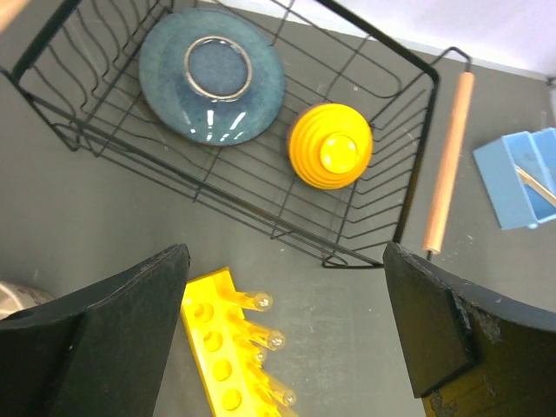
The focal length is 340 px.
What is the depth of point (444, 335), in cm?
9.1
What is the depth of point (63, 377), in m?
0.068
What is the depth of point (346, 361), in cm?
49.7
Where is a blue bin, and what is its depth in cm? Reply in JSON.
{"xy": [519, 208], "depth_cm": 61.9}
